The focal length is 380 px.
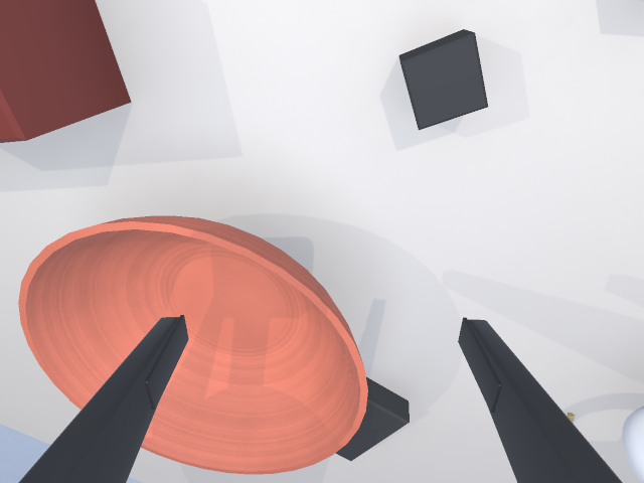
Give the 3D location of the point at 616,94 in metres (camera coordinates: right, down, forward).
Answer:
(0.100, -0.050, 0.129)

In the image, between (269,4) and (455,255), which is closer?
(269,4)

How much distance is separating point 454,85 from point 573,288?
114mm

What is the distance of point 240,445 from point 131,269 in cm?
11.1

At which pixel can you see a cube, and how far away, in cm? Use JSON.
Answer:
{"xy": [445, 78], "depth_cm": 11.5}

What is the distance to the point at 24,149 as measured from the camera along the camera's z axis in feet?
0.579

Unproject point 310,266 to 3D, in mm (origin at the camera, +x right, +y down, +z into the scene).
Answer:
(-6, 12, 186)

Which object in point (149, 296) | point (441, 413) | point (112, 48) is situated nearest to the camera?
point (112, 48)

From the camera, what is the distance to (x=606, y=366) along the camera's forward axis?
191 mm

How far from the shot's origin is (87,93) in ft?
0.436

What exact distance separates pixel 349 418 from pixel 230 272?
0.088 metres

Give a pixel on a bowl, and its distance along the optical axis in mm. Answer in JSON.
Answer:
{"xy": [238, 352], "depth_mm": 221}

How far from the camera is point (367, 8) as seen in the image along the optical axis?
0.127 m

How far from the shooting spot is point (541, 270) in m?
0.168

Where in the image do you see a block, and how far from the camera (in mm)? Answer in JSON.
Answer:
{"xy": [377, 420], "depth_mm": 215}

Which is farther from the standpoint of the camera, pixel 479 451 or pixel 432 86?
pixel 479 451

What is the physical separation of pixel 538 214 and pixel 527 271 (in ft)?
0.092

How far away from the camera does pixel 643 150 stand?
13.7cm

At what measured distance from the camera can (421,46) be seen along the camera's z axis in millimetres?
129

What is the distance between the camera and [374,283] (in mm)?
186
